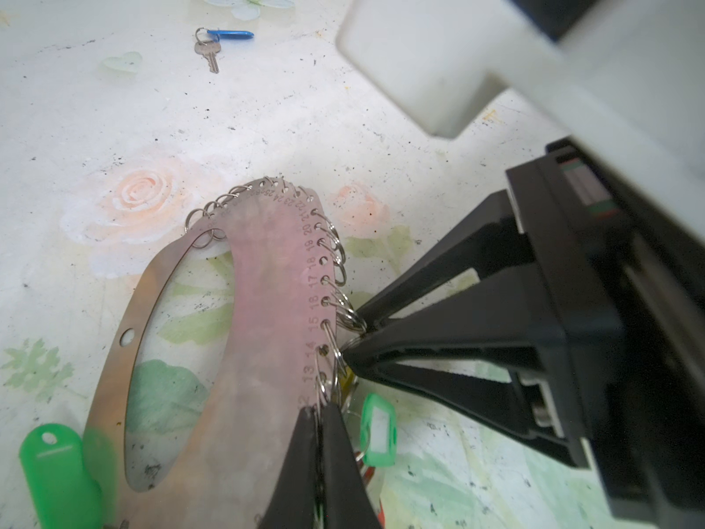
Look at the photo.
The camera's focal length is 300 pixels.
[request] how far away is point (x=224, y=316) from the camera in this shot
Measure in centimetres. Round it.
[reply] Somewhere near 16 cm.
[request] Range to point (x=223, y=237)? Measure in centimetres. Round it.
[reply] Its depth is about 18 cm.
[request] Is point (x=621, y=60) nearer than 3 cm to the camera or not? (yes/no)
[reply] No
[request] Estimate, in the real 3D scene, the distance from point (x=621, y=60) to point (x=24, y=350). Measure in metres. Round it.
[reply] Looks like 0.23 m.
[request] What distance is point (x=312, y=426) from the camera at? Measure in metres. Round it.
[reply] Its depth is about 0.08 m.
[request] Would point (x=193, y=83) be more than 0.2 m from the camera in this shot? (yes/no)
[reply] Yes
